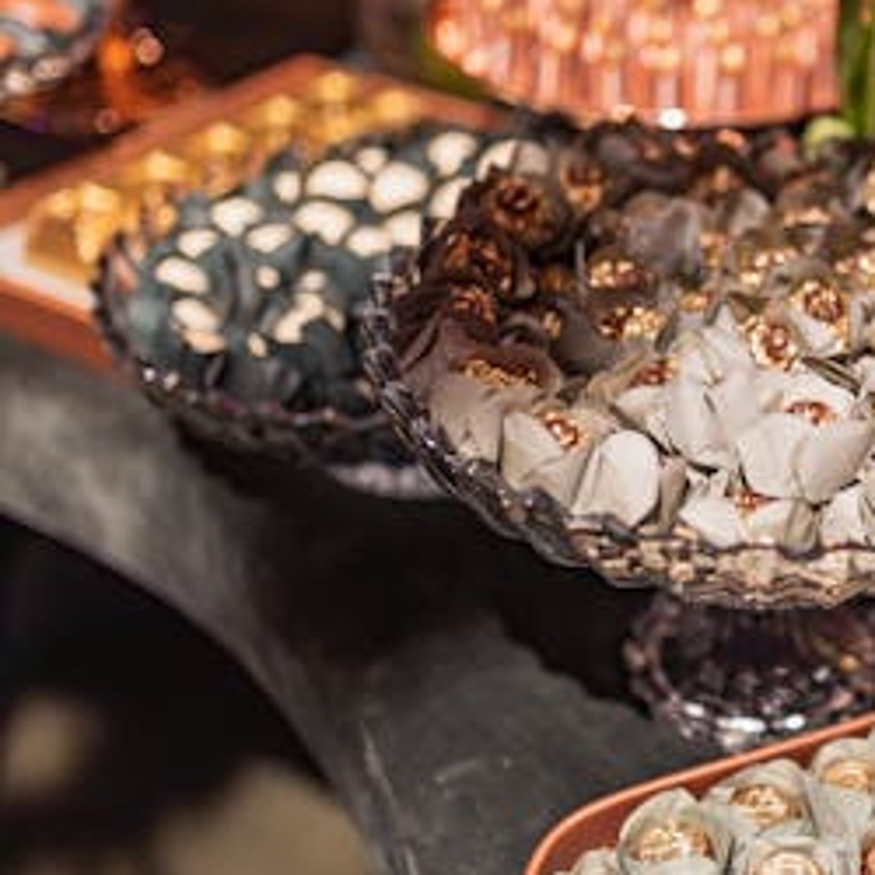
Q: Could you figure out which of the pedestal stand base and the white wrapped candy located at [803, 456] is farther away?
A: the pedestal stand base
